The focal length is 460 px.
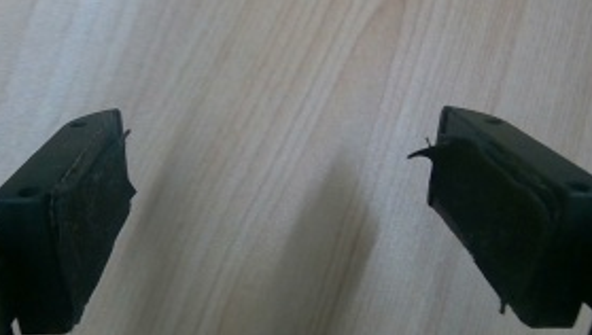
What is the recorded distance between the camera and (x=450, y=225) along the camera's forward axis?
0.103 m

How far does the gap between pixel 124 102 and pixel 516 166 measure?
0.298ft

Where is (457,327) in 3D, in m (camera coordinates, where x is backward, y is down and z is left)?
(-0.126, 0.041, -0.041)

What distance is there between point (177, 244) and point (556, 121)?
115mm

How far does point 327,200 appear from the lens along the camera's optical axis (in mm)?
124

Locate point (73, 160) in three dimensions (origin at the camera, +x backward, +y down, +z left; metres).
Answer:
(-0.076, -0.001, 0.038)

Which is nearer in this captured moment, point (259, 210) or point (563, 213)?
point (563, 213)

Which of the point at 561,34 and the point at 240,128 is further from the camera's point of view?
the point at 561,34

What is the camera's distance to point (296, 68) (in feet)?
0.419

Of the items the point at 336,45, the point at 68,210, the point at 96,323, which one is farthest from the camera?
the point at 336,45

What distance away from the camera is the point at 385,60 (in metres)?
0.134

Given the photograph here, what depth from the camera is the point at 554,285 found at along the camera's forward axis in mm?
78

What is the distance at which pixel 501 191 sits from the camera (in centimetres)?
8.5

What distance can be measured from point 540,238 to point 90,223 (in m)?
0.074

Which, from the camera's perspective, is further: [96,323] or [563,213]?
[96,323]

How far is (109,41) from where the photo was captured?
11.8 centimetres

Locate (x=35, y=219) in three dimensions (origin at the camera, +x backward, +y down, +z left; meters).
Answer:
(-0.065, 0.008, 0.039)

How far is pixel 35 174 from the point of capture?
70 mm

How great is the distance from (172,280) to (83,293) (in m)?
0.037

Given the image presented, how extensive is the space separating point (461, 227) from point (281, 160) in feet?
0.154

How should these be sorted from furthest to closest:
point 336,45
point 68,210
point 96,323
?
point 336,45, point 96,323, point 68,210

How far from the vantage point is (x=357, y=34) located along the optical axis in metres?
0.134
